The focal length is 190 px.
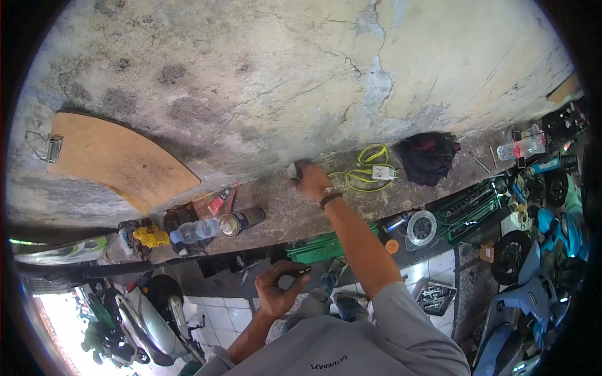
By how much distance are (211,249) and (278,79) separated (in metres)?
0.694

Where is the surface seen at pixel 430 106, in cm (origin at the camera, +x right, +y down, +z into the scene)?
(27.5, -17.2, 32.1)

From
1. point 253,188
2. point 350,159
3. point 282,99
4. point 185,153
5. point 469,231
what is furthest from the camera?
point 469,231

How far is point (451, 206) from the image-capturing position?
3.293 ft

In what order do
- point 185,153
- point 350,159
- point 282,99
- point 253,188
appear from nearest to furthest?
point 282,99 → point 185,153 → point 350,159 → point 253,188

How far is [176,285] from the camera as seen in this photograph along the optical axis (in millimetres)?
1464

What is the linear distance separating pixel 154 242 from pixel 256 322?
654 mm

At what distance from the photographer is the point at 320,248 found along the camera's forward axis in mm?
1178

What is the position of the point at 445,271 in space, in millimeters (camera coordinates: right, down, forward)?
(1164, 696, 1130)

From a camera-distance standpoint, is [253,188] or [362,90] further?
[253,188]

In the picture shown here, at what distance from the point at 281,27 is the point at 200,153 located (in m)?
0.319

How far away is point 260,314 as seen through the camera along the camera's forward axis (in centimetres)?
32.6

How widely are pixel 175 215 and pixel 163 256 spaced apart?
0.292 metres

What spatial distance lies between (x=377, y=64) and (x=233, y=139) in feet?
0.955

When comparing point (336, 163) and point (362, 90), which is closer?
point (362, 90)

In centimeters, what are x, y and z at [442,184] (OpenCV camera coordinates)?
(47.7, -0.7, 52.8)

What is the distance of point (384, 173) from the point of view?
54.9 cm

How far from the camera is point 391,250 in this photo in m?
1.118

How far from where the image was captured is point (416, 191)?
1.804 ft

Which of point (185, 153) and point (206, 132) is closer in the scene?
point (206, 132)

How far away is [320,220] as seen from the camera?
0.609 m

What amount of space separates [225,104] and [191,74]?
0.080 meters

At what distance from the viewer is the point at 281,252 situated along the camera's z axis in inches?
47.32
